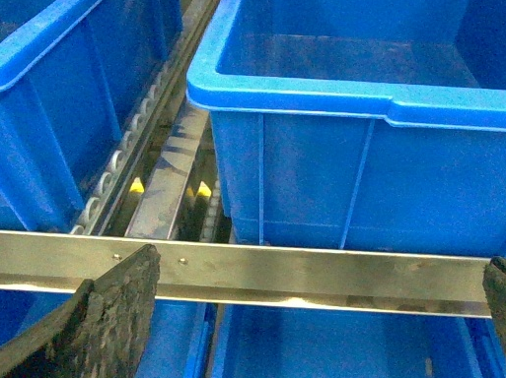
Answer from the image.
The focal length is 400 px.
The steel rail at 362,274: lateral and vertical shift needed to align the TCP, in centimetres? right by 5.1 cm, down by 14.1 cm
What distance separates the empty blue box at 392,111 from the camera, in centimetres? 21.1 cm
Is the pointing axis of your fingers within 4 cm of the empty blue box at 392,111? no
